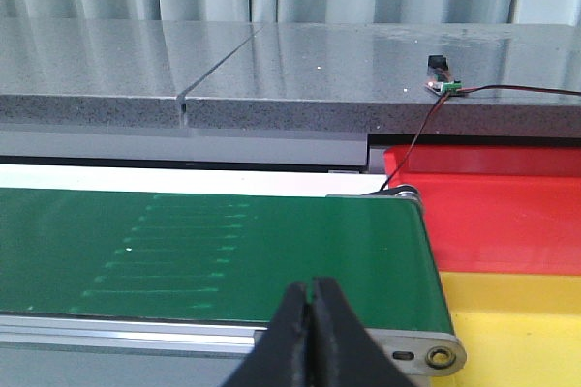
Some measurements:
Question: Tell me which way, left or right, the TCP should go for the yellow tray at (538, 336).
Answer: Right

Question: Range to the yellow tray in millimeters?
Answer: About 346 mm

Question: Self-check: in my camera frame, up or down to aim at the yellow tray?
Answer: Down

